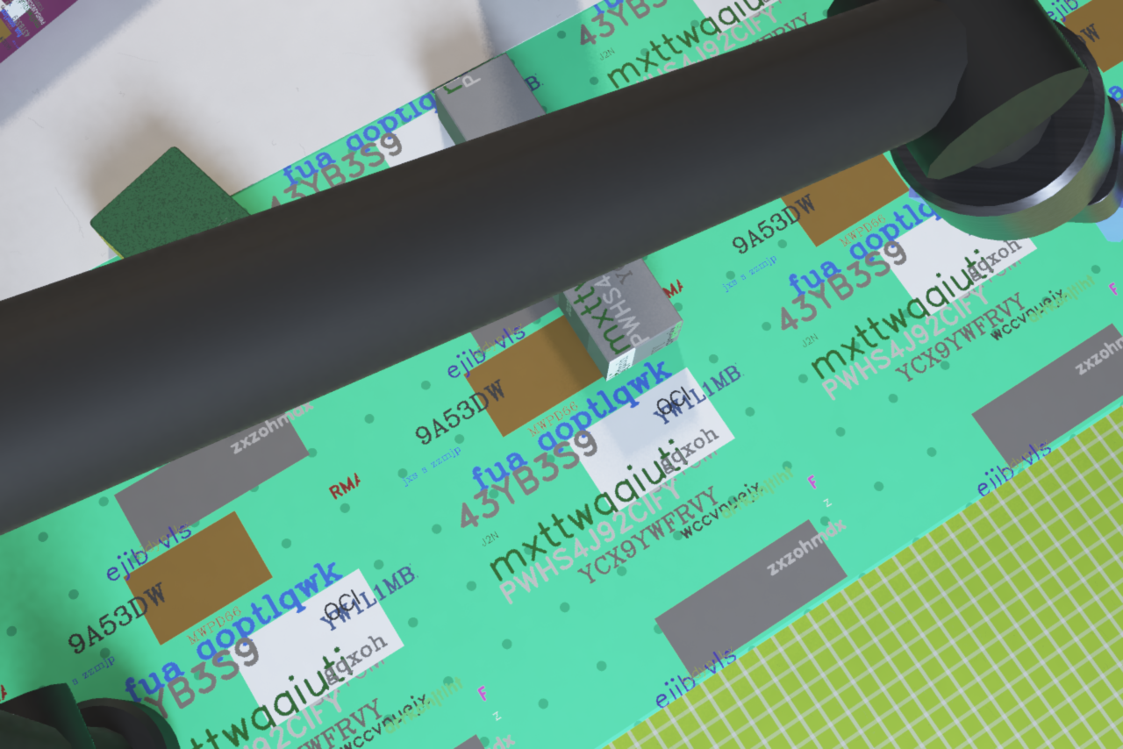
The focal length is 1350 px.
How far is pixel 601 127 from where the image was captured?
316mm

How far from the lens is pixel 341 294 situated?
27.4cm

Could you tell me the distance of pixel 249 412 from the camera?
0.271m

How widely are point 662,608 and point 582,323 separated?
0.529 ft

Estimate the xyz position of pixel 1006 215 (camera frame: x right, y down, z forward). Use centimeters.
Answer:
(15.5, -5.5, 46.8)

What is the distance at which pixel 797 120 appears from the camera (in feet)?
1.128

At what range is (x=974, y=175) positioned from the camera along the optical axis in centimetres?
47.0

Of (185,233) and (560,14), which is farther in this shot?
(560,14)

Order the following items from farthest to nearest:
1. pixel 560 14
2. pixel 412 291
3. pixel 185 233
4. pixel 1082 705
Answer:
pixel 1082 705 → pixel 560 14 → pixel 185 233 → pixel 412 291

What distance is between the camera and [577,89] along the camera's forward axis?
813 mm

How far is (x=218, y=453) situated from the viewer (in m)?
0.748

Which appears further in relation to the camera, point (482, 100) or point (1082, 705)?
point (1082, 705)

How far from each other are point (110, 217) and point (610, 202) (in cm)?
51.1

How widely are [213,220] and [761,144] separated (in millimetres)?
479

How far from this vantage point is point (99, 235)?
75.6 cm

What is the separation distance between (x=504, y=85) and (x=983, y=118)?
0.432 metres

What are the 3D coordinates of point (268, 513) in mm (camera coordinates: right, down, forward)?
(-161, 76, 740)

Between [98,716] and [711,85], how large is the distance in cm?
49.8

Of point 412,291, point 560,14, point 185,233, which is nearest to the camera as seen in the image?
point 412,291

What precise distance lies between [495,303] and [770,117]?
0.091m

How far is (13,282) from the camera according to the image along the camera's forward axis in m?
0.772

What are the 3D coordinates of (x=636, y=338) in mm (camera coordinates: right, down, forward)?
(41, -20, 733)
